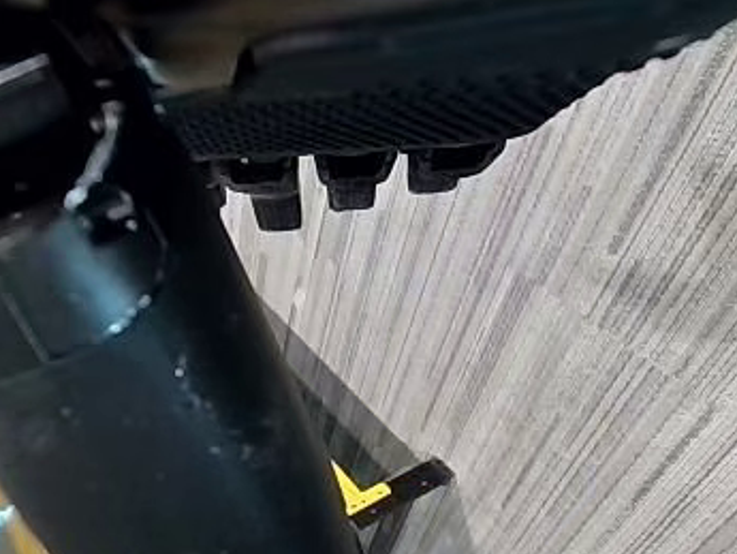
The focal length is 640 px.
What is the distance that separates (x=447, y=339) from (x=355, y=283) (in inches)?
8.11

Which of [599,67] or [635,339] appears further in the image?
[635,339]

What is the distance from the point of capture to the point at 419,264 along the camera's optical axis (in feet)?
3.304

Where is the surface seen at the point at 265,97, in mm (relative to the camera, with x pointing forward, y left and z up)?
(67, 10, 18)

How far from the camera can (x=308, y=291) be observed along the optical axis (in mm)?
1228

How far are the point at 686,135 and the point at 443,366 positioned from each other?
1.474 ft

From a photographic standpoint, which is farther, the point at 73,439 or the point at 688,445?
the point at 688,445

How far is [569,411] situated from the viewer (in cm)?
87.2

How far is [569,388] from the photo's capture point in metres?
0.866

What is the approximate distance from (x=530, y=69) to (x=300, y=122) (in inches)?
0.90

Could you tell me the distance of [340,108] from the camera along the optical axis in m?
0.070

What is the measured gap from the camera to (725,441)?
2.430 feet

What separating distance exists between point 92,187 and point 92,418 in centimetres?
2.4

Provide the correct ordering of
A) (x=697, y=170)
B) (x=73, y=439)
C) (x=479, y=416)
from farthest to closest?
(x=479, y=416) → (x=697, y=170) → (x=73, y=439)

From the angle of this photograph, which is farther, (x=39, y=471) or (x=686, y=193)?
(x=686, y=193)

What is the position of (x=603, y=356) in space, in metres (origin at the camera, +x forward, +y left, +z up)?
(0.825, -0.281, -0.098)

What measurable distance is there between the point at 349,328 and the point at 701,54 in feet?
2.135

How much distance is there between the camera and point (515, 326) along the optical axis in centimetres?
90.8

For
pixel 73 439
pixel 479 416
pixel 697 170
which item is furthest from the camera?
pixel 479 416

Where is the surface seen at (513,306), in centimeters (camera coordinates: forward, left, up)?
(90.4, -19.0, -4.2)

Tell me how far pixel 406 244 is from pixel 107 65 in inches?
37.70

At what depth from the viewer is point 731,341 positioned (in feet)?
2.359

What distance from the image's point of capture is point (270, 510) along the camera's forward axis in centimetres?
7.9
